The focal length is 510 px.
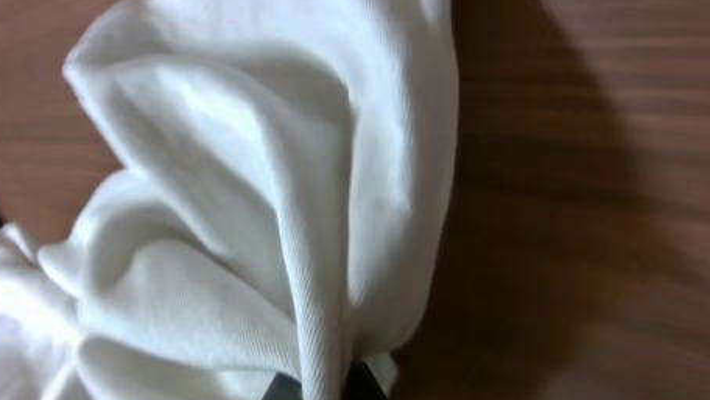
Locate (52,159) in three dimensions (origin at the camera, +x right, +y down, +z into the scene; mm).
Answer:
(-170, -23, 275)

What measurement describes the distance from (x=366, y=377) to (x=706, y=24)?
0.081 metres

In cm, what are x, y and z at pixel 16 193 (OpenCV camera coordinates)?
(-22.9, -0.4, 33.0)

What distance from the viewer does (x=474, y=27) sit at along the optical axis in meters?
0.110

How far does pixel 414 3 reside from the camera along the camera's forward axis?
0.110 m

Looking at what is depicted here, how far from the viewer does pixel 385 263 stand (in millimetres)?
108

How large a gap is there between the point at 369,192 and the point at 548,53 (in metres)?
0.046

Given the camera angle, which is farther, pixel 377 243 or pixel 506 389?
pixel 506 389

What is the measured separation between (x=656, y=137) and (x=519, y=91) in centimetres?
2.7

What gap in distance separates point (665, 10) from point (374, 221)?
0.065 metres

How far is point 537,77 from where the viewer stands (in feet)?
0.345

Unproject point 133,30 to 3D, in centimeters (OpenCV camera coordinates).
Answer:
(-7.4, -5.6, 16.4)

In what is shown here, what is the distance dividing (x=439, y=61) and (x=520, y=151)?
0.026 meters

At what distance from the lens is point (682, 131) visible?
0.303 ft

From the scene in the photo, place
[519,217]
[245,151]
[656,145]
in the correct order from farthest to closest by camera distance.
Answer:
[245,151] > [519,217] > [656,145]

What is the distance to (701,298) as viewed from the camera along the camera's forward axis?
0.321 feet

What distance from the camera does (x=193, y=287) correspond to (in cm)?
14.4

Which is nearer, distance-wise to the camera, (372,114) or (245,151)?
(372,114)

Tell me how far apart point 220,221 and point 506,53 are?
0.088m

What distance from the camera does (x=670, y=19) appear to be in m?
0.089

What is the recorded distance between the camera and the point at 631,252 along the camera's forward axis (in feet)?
0.339

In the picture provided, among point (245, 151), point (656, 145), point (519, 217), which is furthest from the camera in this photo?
point (245, 151)
